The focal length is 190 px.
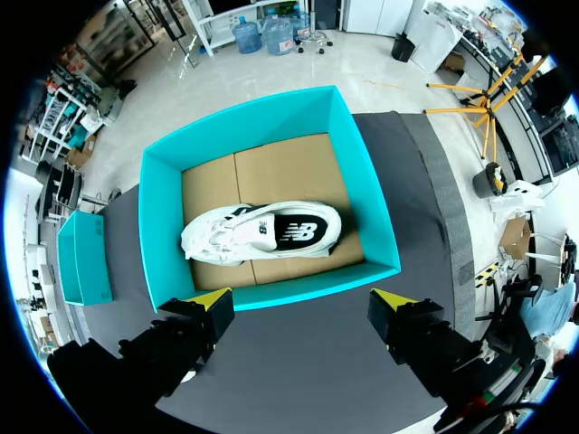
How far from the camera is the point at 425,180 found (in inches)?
14.36

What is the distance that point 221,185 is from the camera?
372mm

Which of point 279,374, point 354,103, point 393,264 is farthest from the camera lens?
point 354,103

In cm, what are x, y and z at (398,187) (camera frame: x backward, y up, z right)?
(-36.4, 7.5, 20.6)

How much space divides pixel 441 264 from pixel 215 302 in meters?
0.443

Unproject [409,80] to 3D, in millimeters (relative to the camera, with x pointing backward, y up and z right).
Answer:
(-1304, 1453, 1099)

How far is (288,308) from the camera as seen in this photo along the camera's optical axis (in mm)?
341

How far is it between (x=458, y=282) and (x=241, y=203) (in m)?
0.536

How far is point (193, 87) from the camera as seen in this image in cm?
138.1

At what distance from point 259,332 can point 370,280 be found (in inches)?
10.30

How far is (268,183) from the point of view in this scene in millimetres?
369

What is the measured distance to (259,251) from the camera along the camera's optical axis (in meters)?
0.262

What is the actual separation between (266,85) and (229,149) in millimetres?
1428

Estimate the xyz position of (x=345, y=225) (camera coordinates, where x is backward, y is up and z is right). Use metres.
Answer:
(-0.353, -0.005, 0.081)

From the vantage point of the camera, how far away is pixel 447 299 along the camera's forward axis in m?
0.327

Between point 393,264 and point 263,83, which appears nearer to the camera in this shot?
point 393,264

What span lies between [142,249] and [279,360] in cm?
34.1

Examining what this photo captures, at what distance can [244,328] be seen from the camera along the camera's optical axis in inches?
13.30

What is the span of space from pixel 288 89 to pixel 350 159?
144.3 centimetres

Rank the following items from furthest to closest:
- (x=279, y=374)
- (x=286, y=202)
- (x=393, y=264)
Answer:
(x=279, y=374) > (x=286, y=202) > (x=393, y=264)

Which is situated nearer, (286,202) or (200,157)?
(286,202)

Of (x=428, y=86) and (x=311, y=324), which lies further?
(x=428, y=86)

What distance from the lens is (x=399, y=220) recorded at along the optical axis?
0.355 metres
